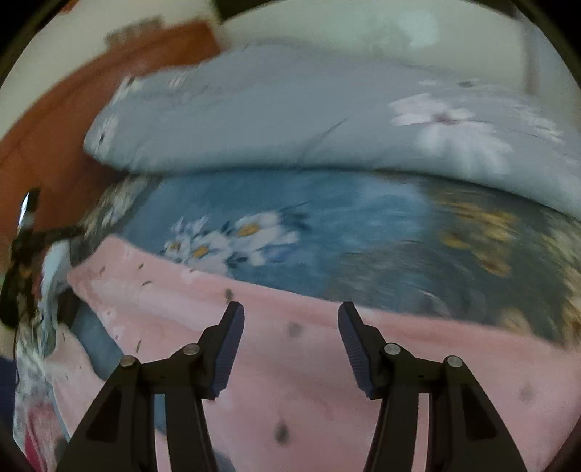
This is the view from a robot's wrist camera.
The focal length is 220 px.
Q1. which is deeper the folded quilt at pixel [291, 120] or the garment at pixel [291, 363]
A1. The farther one is the folded quilt.

